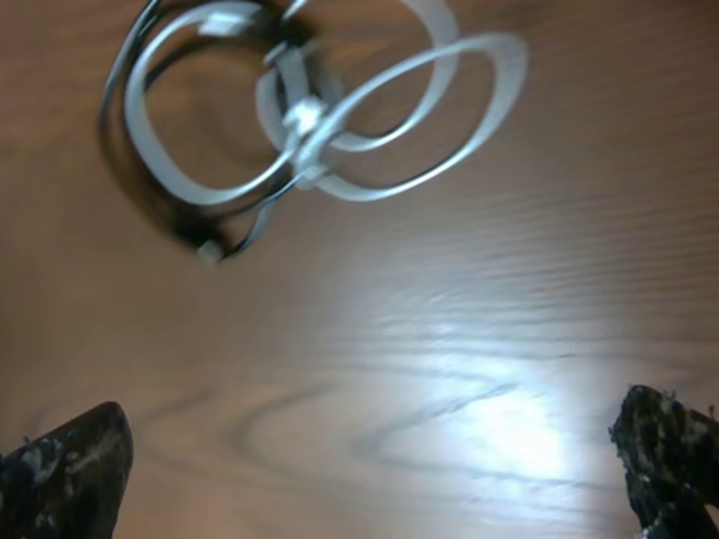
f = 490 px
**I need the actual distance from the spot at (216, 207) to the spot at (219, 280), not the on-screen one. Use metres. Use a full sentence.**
Measured point to point, the spot at (216, 207) and the spot at (219, 280) are 0.046 metres apart.

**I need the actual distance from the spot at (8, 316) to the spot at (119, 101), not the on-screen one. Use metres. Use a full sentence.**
Measured point to point, the spot at (8, 316) and the spot at (119, 101) are 0.208 metres apart.

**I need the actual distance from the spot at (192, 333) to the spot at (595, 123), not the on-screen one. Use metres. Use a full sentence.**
Measured point to point, the spot at (192, 333) and the spot at (595, 123) are 0.262 metres apart.

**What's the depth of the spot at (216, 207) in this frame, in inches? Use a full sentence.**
The spot at (216, 207) lies at roughly 11.2 inches from the camera.

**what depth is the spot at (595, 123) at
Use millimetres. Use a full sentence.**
In this image, the depth of the spot at (595, 123) is roughly 212 millimetres.

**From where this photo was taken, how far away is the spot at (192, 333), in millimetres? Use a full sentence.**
In this image, the depth of the spot at (192, 333) is roughly 320 millimetres.

